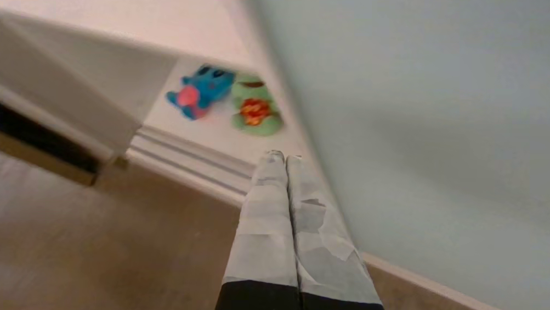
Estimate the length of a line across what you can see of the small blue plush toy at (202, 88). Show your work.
Actual span ≈ 9.3 cm
Edge pixels: (191, 75), (214, 101)
Apparent span = √((214 − 191)² + (101 − 75)²) = 35 px
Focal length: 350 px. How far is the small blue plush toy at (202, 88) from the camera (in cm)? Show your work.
Distance = focal length × actual span ÷ apparent span = 350 × 9.3 ÷ 35 = 93.0 cm
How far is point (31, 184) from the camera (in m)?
1.220
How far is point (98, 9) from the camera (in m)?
0.495
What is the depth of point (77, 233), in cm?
109.2
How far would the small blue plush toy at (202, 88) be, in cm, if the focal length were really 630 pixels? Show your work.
Distance = focal length × actual span ÷ apparent span = 630 × 9.3 ÷ 35 = 167.4 cm
